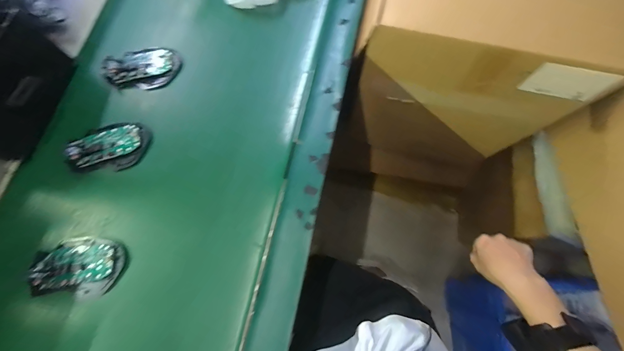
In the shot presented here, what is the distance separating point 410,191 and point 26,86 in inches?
40.68

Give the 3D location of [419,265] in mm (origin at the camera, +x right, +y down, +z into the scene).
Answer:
(403, 338, 993)

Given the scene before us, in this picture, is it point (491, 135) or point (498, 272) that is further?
point (491, 135)

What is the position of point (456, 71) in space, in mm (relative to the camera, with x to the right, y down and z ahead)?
(224, -162, 411)

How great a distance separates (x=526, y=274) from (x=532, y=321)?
6.1 cm

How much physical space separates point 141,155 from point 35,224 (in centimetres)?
18.5

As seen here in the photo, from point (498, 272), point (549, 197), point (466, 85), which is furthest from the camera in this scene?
point (549, 197)

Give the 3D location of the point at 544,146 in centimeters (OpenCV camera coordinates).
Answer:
(57.1, -7.1, 64.9)

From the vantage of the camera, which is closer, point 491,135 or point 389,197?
point 491,135

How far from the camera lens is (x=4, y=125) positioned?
40.9 centimetres

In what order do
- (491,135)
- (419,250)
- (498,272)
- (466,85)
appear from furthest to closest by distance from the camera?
(419,250) → (491,135) → (466,85) → (498,272)

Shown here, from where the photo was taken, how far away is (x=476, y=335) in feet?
2.871

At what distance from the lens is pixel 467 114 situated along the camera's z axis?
0.521 meters

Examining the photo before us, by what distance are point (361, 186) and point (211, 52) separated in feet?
2.543

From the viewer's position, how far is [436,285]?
99.3cm

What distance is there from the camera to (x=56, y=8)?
1.484ft

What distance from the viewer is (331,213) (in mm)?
1136

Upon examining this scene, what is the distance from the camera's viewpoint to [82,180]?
1.328ft

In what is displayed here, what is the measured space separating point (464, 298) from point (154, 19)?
4.019ft

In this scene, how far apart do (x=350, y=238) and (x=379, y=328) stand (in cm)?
72.3

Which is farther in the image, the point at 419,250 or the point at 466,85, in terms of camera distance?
the point at 419,250

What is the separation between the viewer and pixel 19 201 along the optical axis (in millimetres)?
402

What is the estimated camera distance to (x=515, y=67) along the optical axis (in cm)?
38.2
